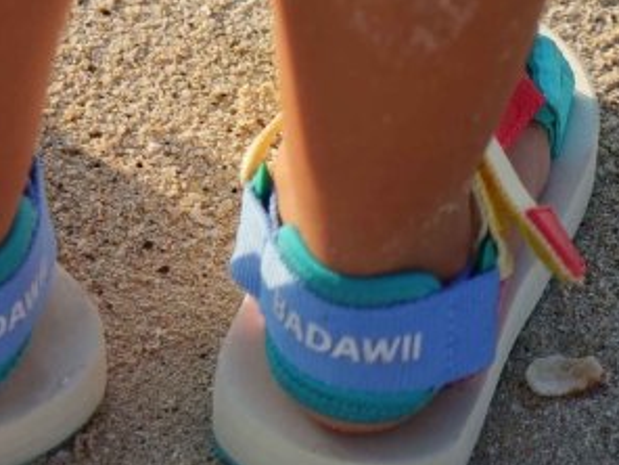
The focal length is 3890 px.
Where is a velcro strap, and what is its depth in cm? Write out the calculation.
Pixel: (364, 327)
Edges: (231, 273), (488, 363)
Size in the image = √((488 - 231)² + (363 - 273)²) = 272 px
Physical size ≈ 6.1 cm
Distance = focal length · physical size / size in the image = 3890 · 6.1 / 272 = 87.2 cm
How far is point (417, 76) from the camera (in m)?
0.81
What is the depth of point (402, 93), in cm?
81.4
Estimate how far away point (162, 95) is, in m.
0.99
